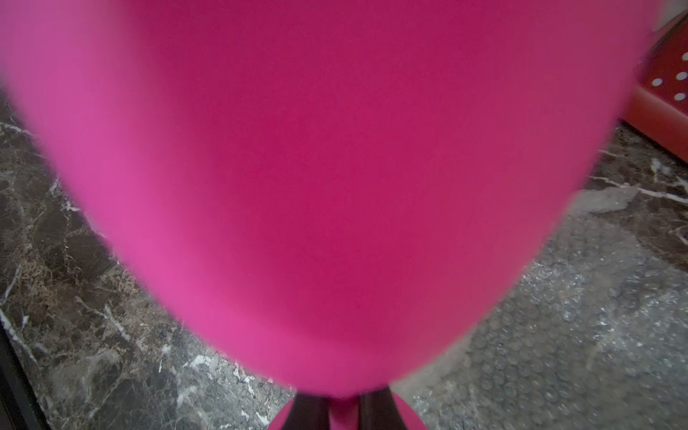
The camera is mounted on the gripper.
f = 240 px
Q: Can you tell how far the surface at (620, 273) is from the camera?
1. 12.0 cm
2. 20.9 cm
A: 2
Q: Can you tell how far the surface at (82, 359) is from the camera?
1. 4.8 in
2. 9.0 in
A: 2
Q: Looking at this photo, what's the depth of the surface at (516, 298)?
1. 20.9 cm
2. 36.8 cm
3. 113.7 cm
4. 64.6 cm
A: 1
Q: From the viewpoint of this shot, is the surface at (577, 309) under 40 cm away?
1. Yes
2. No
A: 1
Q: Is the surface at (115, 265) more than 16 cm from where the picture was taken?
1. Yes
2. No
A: 1
